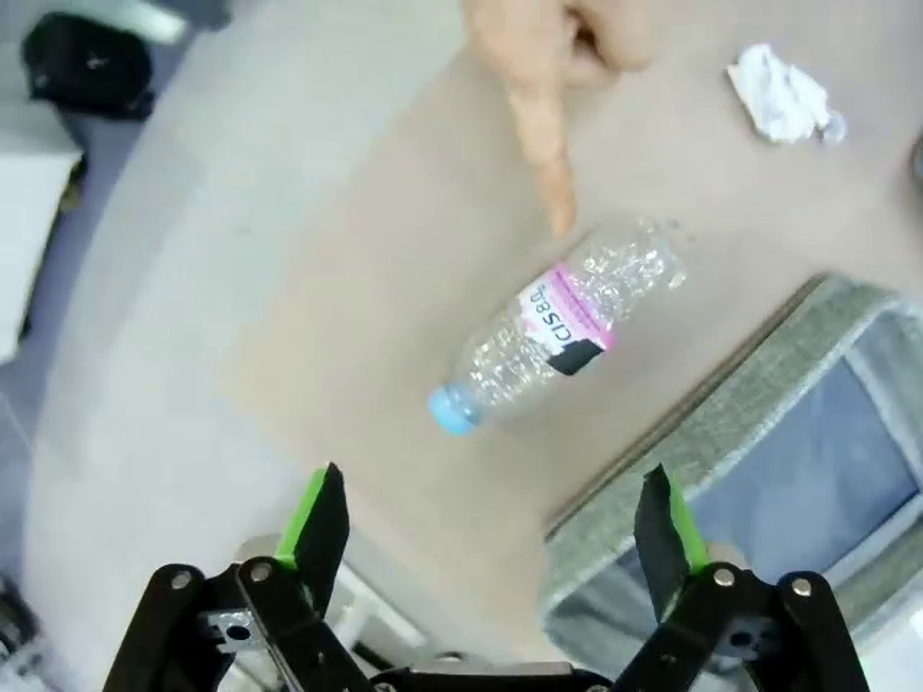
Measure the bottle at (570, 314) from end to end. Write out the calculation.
Actual size: about 18.2 cm
Edge pixels: (440, 423), (674, 228)
Apparent size = sqrt((674 - 440)^2 + (423 - 228)^2) = 305 px
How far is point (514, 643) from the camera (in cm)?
39.0
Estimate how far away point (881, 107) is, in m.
0.235
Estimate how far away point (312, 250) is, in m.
0.351
